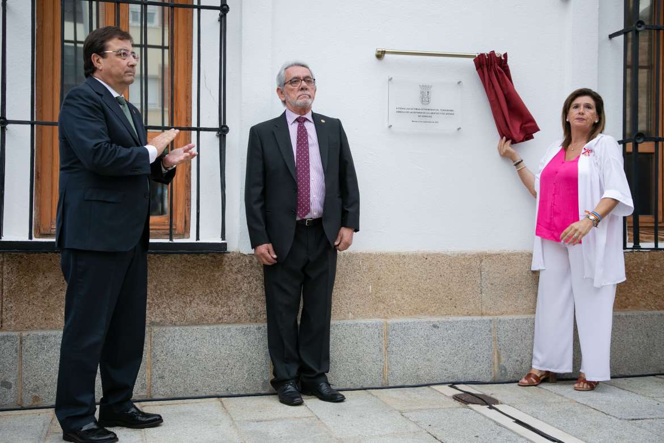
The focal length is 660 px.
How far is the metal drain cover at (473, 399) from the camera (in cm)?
414.6
